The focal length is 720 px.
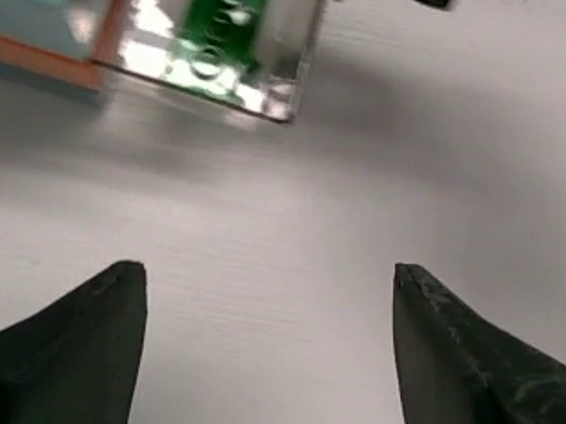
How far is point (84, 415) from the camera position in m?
0.108

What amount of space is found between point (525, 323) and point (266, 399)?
16.6 cm

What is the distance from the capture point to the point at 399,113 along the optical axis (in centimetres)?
42.0

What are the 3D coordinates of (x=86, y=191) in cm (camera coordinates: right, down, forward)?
(-10.6, -1.1, 38.6)

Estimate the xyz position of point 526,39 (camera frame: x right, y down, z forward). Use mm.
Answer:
(150, -106, 434)

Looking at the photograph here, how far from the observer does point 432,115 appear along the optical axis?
0.424 m

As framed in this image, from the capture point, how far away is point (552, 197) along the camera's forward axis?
1.446 ft

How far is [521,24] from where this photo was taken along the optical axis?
433 millimetres

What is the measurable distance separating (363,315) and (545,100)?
0.174m

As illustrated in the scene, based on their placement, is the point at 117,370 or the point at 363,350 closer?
the point at 117,370

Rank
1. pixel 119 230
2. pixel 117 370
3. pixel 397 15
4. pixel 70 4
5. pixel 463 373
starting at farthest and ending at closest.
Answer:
pixel 397 15 > pixel 119 230 > pixel 70 4 > pixel 117 370 > pixel 463 373

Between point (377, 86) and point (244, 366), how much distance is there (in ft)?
0.586

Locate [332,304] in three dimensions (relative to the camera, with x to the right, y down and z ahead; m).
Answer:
(0.029, 0.054, 0.415)

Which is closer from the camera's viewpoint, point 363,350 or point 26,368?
point 26,368

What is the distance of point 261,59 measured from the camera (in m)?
0.295

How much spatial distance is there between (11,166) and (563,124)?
0.325 metres

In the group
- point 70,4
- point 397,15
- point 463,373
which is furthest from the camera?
point 397,15

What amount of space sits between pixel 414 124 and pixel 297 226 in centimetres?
9.2

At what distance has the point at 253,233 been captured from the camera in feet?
1.329

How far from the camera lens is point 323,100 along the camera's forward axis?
1.346 ft

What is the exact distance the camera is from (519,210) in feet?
1.432

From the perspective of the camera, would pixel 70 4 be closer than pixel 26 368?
No

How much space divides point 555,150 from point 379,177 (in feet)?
0.383
